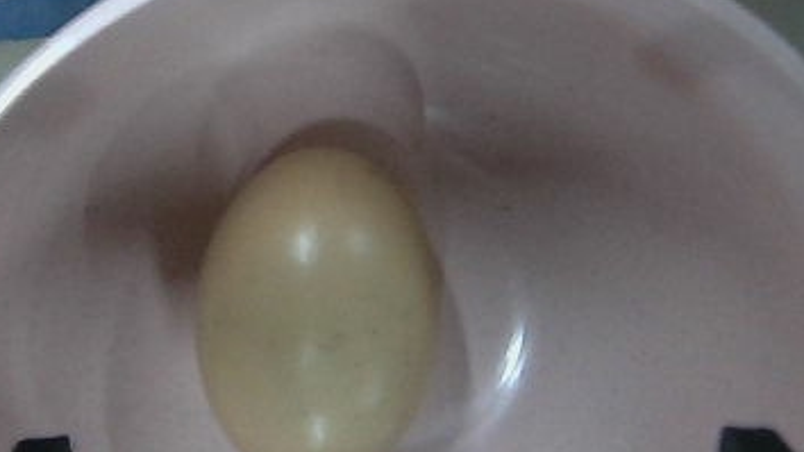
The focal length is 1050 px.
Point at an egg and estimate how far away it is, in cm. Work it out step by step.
Pixel: (323, 273)
Edges: (198, 316), (437, 316)
Apparent size = 437 − 198 = 239 px
Real size ≈ 4.0 cm
Depth = focal length × real size / apparent size = 1050 × 4.0 / 239 = 17.6 cm
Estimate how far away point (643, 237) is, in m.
0.183
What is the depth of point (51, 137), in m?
0.152
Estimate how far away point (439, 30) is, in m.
0.174
